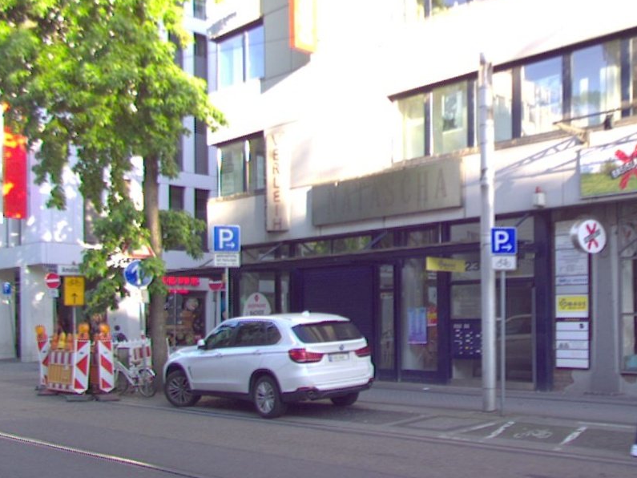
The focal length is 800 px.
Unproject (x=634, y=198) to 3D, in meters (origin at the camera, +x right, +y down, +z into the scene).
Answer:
(5.76, -0.76, 13.97)

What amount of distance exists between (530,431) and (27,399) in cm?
1270

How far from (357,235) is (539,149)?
5.97 metres

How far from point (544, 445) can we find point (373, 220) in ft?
32.9

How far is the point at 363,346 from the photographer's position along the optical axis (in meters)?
14.1

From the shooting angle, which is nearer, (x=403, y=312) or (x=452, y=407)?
(x=452, y=407)

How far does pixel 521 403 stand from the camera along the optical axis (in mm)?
14073

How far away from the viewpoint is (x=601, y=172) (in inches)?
568

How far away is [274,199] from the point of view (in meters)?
21.9

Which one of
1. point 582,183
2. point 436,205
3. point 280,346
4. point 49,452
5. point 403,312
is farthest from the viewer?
point 403,312

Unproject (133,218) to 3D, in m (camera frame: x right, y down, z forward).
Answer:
(-3.80, -0.38, 17.88)

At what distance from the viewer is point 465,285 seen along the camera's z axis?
684 inches

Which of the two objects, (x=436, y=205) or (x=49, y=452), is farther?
(x=436, y=205)

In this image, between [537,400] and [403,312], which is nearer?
[537,400]

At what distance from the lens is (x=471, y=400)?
14844 millimetres

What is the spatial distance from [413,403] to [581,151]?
18.4 ft

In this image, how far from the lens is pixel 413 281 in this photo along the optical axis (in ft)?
62.4

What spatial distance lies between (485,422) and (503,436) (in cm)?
134

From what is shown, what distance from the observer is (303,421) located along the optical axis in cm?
1335

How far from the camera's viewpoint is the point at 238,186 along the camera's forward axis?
24.6m

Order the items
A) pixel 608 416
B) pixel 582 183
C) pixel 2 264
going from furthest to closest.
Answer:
pixel 2 264, pixel 582 183, pixel 608 416

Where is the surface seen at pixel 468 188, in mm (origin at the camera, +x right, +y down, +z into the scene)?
(3225, -1066, 16944)

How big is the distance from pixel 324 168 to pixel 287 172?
1480 millimetres
